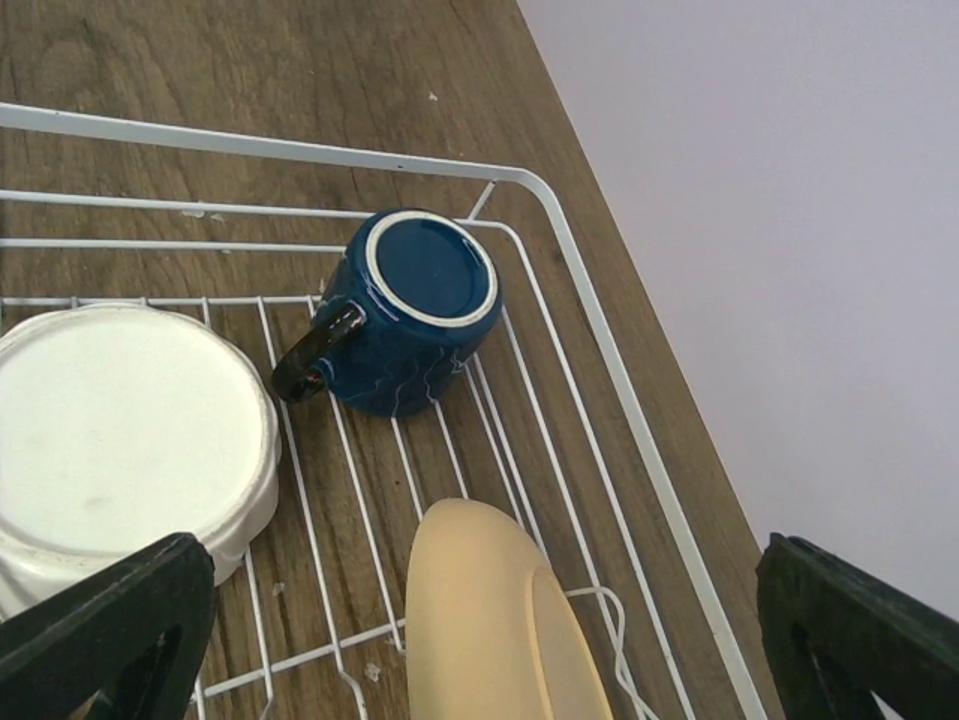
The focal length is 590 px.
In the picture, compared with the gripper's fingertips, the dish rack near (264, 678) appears lower.
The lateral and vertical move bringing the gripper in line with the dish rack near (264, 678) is 0.101 metres left and 0.175 metres down.
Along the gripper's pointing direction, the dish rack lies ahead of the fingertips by 0.107 metres.
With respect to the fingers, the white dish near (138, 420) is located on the left.
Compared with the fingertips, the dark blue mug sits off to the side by 0.035 metres left.
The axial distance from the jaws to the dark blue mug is 0.187 metres.
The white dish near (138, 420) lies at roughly 0.232 metres from the camera.
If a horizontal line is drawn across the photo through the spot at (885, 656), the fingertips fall above it.
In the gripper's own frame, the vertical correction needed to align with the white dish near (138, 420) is 0.049 metres down.
